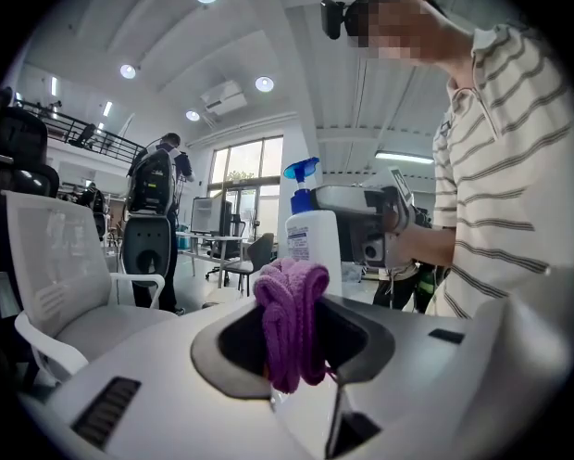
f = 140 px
Which is closer: the purple cloth at (289, 310), pixel (237, 166)?
the purple cloth at (289, 310)
What's the 3D distance pixel (380, 208) to pixel (237, 166)? Roughly is fine.
~19 ft
Measure how far pixel (331, 138) and the purple cloth at (289, 310) are from each other. Roughly is fine.
~8 ft
